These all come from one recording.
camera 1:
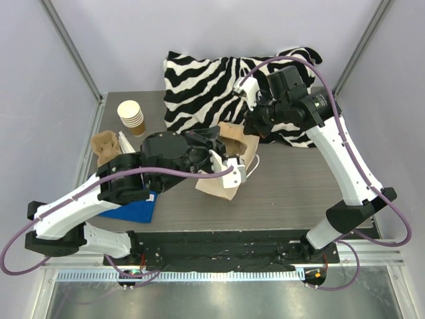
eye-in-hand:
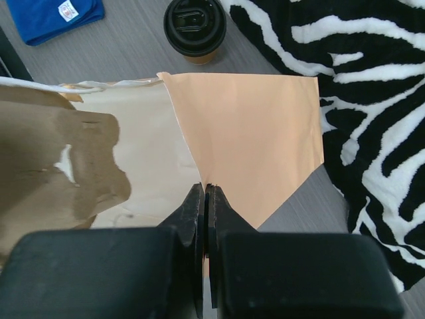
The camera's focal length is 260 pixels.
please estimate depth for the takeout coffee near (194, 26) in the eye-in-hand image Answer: 35.3 cm
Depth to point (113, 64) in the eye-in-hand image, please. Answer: 45.7 cm
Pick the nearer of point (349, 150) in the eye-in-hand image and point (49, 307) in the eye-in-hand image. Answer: Point (49, 307) in the eye-in-hand image
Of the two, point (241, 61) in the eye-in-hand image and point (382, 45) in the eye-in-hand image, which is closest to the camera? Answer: Point (382, 45) in the eye-in-hand image
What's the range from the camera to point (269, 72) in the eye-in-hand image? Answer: 45.7 cm
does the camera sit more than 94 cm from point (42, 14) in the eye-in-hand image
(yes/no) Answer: No
